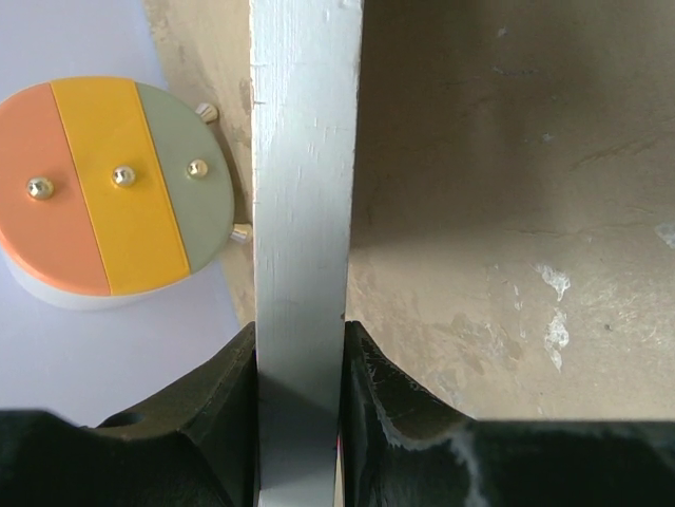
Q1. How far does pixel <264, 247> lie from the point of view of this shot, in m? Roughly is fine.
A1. 0.10m.

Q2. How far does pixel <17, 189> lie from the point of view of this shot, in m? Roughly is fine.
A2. 0.40m.

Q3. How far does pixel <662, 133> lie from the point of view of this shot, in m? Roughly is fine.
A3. 0.23m.

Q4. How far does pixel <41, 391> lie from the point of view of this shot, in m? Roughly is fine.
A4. 0.51m.

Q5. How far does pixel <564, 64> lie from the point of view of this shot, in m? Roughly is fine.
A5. 0.25m.

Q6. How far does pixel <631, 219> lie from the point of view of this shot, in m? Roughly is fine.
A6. 0.25m.

